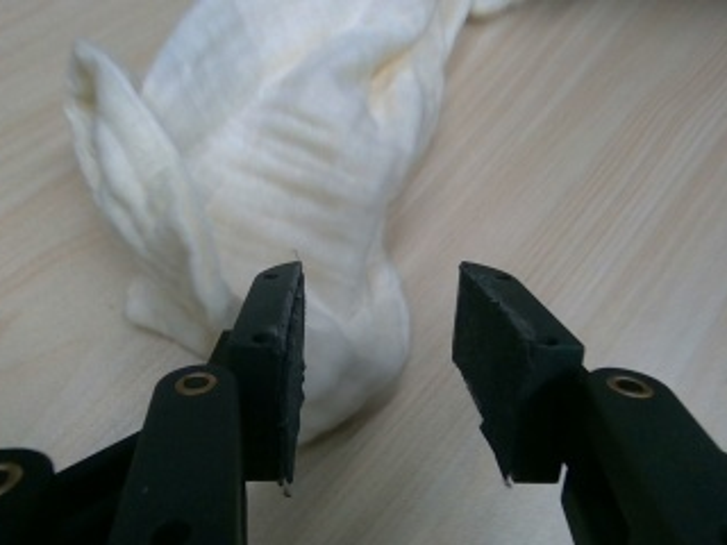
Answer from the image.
(1) Which of pixel (182, 123) and pixel (721, 116) is the camera farther from? Reply in plain English.
Solution: Pixel (721, 116), it's more distant.
(2) From the camera's point of view, how much farther is pixel (396, 28) than pixel (366, 153)? Reply in plain English.
Solution: Pixel (396, 28) is 26 millimeters farther back.
(3) Camera-to-pixel (423, 196) range? Reply in plain English.
Solution: Looks like 166 millimeters.
(4) Tell me the distance from the camera to pixel (496, 405). Reply in plain English.
Solution: Its depth is about 85 millimeters.
(5) Checking: how far is pixel (21, 85) from my camera right now? Reply in plain English.
Solution: Its depth is about 173 millimeters.
(6) How distant is pixel (21, 85) from pixel (721, 116)? Reply in plain English.
Solution: About 260 millimeters.
